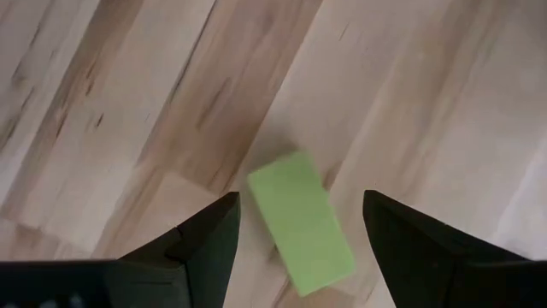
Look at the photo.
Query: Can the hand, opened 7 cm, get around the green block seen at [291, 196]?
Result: Yep.
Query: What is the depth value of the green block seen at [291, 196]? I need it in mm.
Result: About 121 mm from the camera.
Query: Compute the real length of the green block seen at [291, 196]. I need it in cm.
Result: About 6.2 cm.
